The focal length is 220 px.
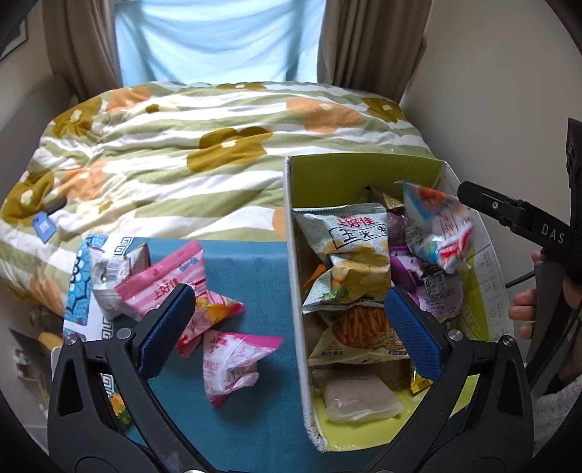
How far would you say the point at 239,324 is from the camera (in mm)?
281

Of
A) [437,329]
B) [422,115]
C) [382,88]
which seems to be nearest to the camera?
[437,329]

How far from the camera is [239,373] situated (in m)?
0.201

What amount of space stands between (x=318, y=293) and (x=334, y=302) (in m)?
0.017

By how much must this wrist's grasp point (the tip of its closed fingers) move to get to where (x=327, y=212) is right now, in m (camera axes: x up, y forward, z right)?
(0.046, 0.101, 0.038)

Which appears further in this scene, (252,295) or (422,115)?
(422,115)

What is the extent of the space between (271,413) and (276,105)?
96.4 cm

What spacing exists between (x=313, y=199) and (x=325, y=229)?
102 millimetres

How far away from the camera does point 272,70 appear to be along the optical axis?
1.089 m

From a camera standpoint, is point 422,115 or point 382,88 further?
point 382,88

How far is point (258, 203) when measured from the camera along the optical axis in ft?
1.978

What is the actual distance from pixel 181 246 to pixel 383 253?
31.6cm

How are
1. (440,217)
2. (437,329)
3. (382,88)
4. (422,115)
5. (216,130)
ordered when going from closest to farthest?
(437,329), (440,217), (216,130), (422,115), (382,88)

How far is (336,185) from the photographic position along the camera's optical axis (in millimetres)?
307

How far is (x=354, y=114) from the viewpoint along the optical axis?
850 millimetres

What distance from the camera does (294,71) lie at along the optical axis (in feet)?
3.666

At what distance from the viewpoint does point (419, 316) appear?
8.2 centimetres

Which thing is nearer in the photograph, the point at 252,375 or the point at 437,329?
the point at 437,329

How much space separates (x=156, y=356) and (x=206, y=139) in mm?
806

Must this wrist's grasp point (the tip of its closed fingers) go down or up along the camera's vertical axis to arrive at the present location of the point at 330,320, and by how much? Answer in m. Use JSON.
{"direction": "down", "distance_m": 0.078}

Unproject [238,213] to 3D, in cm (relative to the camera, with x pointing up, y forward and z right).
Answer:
(2.8, 58.7, -14.1)

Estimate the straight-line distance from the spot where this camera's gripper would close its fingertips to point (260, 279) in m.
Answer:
0.199

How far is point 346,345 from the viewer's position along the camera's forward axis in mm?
212

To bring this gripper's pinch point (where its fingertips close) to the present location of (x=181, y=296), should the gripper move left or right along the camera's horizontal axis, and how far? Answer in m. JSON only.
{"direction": "left", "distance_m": 0.054}

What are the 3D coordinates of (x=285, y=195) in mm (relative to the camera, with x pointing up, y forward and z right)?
(29, 233, -5)

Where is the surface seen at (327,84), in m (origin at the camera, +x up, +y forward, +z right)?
(0.771, 1.064, 0.202)

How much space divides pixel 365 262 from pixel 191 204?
53.0 centimetres
